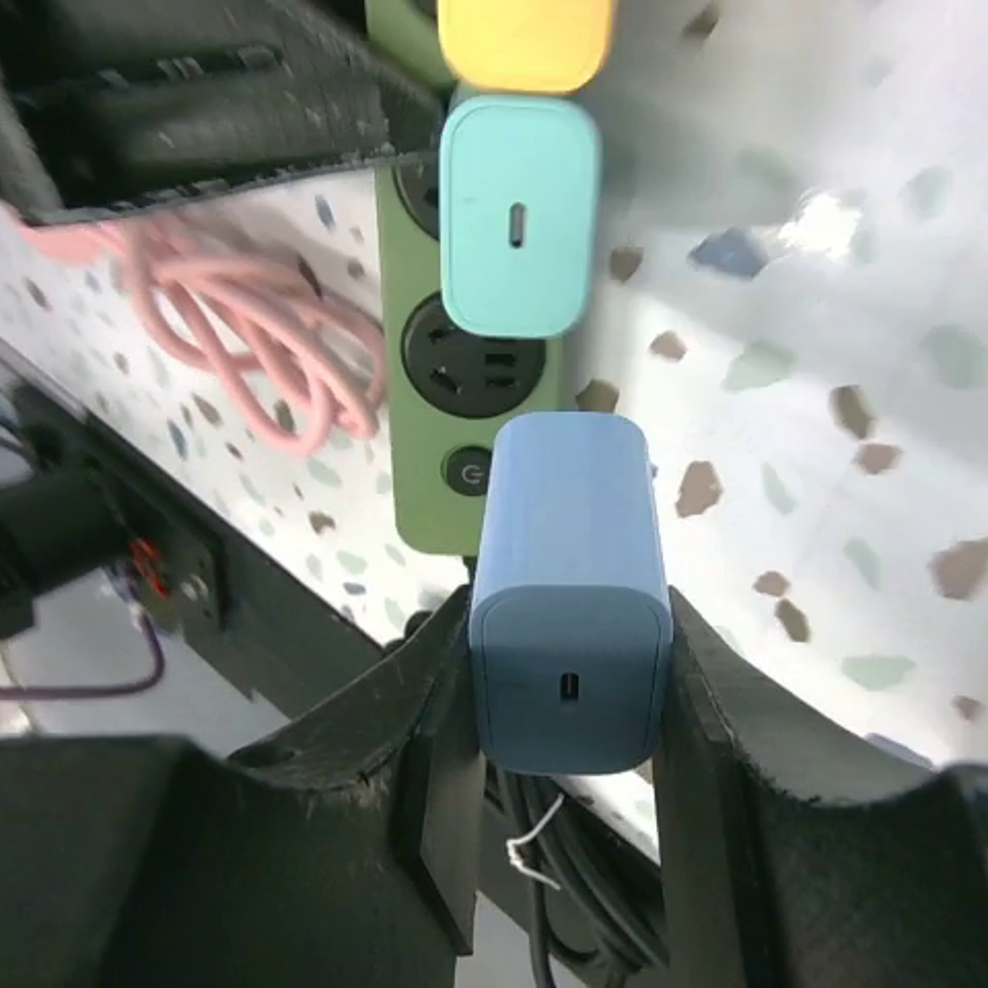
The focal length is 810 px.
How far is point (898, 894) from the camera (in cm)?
3.0
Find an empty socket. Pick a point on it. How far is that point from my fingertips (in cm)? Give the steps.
Where the fingertips would meet: pixel (570, 604), depth ≈ 14.9 cm
Empty socket: pixel (470, 363), depth ≈ 20.7 cm
Ahead = object depth - fingertip depth = 20.7 - 14.9 = 5.8 cm
Right of the fingertips ≈ -2.6 cm
Down from the fingertips ≈ -5.5 cm
Total distance = √(ahead² + right² + down²) = √(5.8² + (-2.6)² + (-5.5)²) = 8.4 cm
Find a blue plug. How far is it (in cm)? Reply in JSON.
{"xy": [567, 597], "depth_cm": 10.8}
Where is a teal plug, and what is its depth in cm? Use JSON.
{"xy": [517, 217], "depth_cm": 14.5}
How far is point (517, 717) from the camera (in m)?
0.086
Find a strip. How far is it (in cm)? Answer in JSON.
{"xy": [441, 441], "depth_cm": 22.2}
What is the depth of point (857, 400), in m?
0.192
